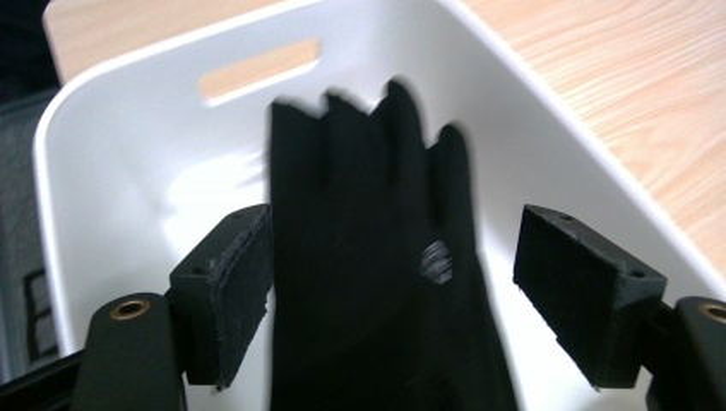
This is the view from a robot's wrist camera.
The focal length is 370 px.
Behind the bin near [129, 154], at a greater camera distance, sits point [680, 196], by 2.4 inches.
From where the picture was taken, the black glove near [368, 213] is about 8.4 inches away.
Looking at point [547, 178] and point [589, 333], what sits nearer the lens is point [589, 333].
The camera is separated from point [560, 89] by 11.5 inches.
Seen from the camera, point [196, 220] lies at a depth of 9.2 inches.
